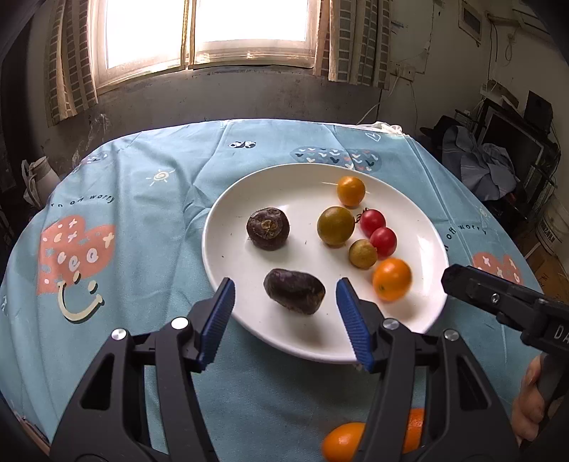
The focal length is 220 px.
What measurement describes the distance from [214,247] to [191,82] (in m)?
0.903

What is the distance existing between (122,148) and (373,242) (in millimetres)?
542

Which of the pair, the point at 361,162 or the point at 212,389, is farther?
the point at 361,162

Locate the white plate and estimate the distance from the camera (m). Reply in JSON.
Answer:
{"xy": [420, 320], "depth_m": 0.145}

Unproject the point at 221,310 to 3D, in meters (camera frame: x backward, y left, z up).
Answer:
(-0.091, 0.028, -0.038)

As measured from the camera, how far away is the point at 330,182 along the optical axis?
11.57 inches

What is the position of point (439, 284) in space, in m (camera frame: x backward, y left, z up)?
(-0.167, -0.149, -0.057)

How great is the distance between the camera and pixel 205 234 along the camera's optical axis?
0.610ft

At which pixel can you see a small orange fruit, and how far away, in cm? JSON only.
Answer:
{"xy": [350, 191], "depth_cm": 26.1}

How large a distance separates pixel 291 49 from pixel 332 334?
1.019 metres

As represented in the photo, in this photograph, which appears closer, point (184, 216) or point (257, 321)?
point (257, 321)

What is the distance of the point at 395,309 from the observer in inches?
6.85

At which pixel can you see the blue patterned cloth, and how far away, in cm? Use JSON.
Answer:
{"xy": [142, 185], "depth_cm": 26.8}

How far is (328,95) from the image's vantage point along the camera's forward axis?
88.0cm

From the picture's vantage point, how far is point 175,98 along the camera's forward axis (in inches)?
29.90

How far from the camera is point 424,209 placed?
0.279 metres

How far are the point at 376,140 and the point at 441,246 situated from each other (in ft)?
1.193

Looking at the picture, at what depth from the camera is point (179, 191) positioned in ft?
0.880

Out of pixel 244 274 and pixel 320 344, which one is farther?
pixel 244 274

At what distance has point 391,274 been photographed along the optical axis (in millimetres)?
164
